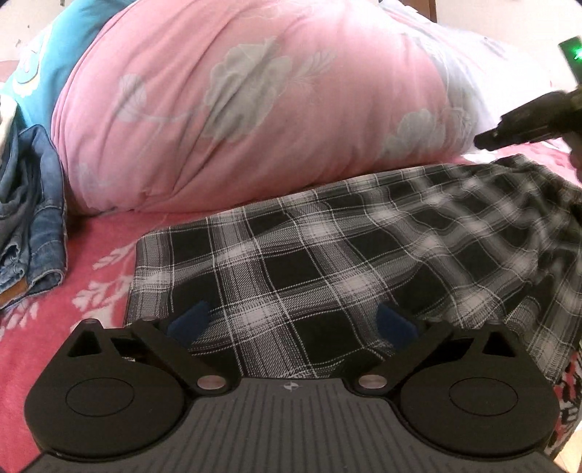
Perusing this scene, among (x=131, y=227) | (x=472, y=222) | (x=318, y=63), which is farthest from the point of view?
(x=131, y=227)

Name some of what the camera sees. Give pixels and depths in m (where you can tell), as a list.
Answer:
- pink pillow (236,109): 0.217 m
- bed (44,349)

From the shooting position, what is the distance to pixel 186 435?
0.040 metres

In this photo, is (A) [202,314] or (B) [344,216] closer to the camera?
(A) [202,314]

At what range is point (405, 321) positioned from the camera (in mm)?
104

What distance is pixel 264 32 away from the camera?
0.210 m

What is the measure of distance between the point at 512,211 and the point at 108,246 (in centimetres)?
41.2

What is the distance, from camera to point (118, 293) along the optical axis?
17.8cm

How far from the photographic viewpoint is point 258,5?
8.61 inches

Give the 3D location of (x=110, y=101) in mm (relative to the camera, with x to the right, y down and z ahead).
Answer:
(-173, -129, 192)

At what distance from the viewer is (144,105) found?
0.658 feet

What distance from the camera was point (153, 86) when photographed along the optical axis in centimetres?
19.6

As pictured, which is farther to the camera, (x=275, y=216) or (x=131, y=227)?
(x=131, y=227)

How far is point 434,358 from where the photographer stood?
6.8 cm

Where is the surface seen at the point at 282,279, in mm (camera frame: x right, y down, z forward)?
(-7, 26, 170)

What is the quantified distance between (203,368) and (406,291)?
12.6cm

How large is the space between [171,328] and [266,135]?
0.191 m

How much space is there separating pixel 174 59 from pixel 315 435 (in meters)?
0.275
